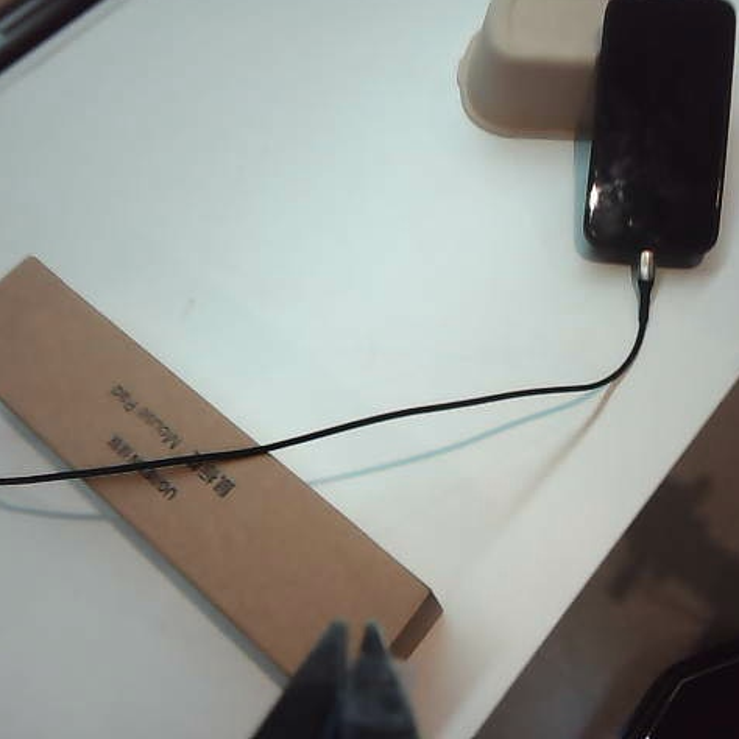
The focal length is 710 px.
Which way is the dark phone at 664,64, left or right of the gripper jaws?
Right.

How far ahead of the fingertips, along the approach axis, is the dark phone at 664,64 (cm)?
About 41.7 centimetres.

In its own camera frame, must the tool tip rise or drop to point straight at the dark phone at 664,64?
Up.

